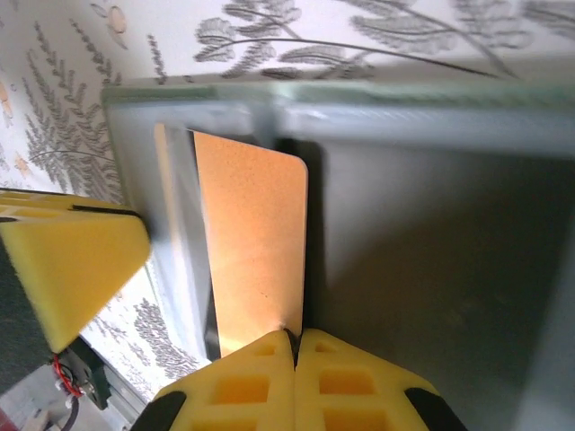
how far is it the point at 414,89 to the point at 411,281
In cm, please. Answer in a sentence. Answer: The estimated distance from the point at 411,281 to the point at 414,89 is 4 cm.
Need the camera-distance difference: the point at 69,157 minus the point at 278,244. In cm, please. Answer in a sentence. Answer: The front-to-back separation from the point at 278,244 back to the point at 69,157 is 7 cm.
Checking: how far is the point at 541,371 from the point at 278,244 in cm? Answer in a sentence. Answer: The estimated distance from the point at 278,244 to the point at 541,371 is 6 cm.
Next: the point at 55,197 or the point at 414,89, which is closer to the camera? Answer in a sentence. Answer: Between the point at 55,197 and the point at 414,89, the one more in the foreground is the point at 414,89.
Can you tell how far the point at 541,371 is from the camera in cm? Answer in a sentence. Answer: By my estimate, the point at 541,371 is 7 cm from the camera.
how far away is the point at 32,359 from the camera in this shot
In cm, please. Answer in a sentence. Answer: The scene depth at the point at 32,359 is 9 cm.
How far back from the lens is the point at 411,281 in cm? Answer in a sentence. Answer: Relative to the camera, the point at 411,281 sits at a depth of 8 cm.
